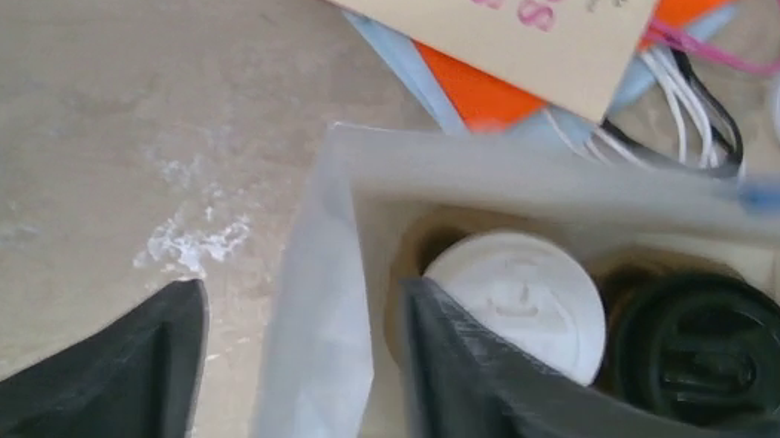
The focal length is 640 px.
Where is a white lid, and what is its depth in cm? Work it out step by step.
Location: (508, 273)
Endpoints: (457, 243), (604, 341)
Size in pixels = sqrt((604 - 457)**2 + (341 - 243)**2) = 177 px
Actual size ~ 7.9 cm
Distance = focal length * actual size / size in pixels = 640 * 7.9 / 177 = 28.6 cm
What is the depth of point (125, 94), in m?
0.436
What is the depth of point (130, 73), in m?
0.438
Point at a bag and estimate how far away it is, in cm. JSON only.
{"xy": [538, 20], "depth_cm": 40.3}
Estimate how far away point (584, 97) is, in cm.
39.0
